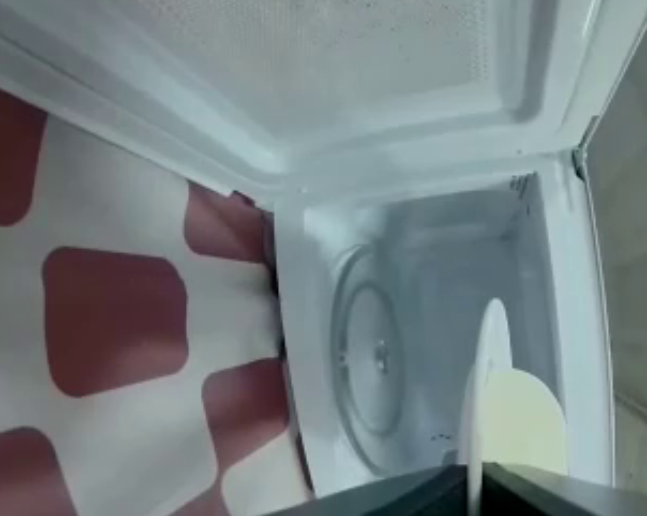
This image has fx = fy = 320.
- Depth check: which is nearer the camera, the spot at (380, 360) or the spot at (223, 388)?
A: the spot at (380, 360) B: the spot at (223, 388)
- B: the spot at (223, 388)
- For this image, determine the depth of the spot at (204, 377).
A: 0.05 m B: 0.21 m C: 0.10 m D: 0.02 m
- B: 0.21 m
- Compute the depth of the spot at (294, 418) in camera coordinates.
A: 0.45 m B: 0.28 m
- B: 0.28 m
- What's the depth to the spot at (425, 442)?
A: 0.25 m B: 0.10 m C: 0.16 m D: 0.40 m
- D: 0.40 m
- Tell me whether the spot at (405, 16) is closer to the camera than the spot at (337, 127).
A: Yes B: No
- A: Yes
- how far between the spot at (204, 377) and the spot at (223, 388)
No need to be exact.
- 0.02 m.
